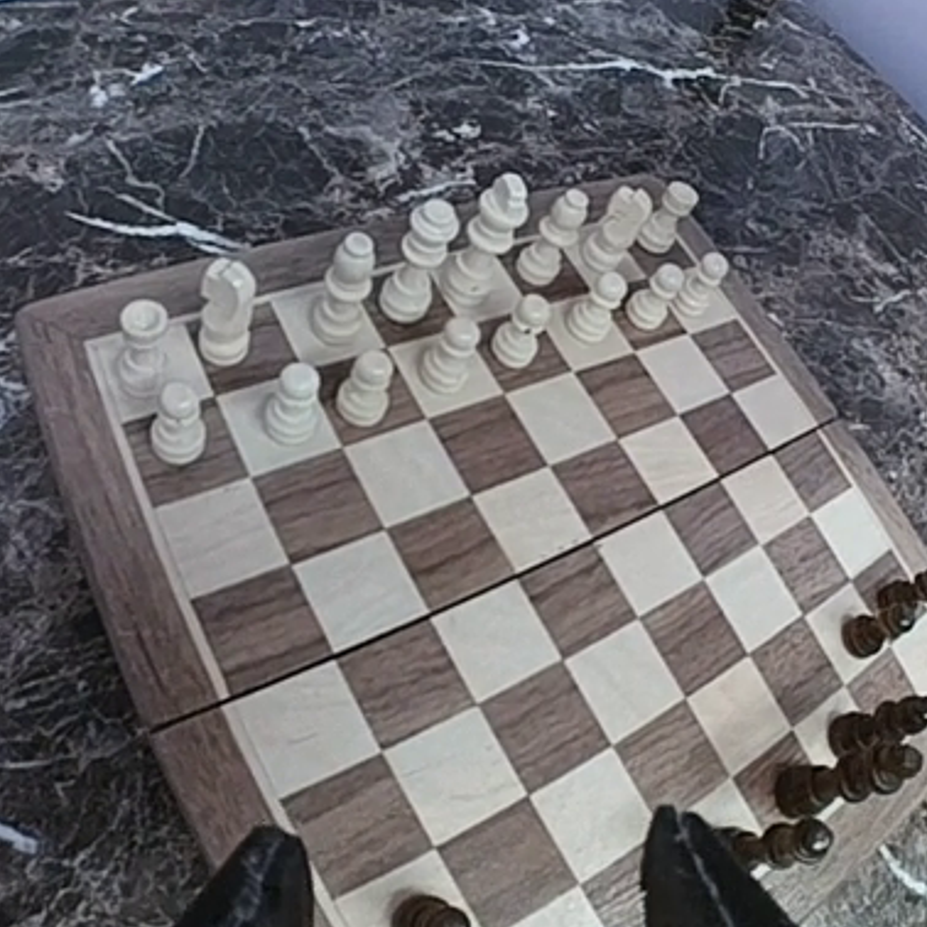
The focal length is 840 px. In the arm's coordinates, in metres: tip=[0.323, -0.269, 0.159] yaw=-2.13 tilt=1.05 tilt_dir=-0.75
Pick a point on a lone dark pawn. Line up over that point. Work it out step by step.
Lone dark pawn: pixel (427, 923)
Where the gripper would land: (328, 888)
Offset right in the picture ≈ 0.019 m
Offset up in the picture ≈ -0.008 m
Picture right, in the arm's axes = (cos(yaw), sin(yaw)) = (cos(-2.13), sin(-2.13)) = (-0.531, -0.848)
Picture up, in the arm's axes = (-sin(yaw), cos(yaw)) = (0.848, -0.531)
Move = offset right * picture right + offset up * picture up = 0.019 * (-0.531, -0.848) + (-0.008) * (0.848, -0.531) = (-0.017, -0.012) m
Goal = tip + move = (0.323, -0.269) + (-0.017, -0.012) = (0.306, -0.281) m
Distance to move = sqrt((-0.017)^2 + (-0.012)^2) = 0.021 m
Already lined up (within 0.02 m)? 0.021 >= 0.02, so no
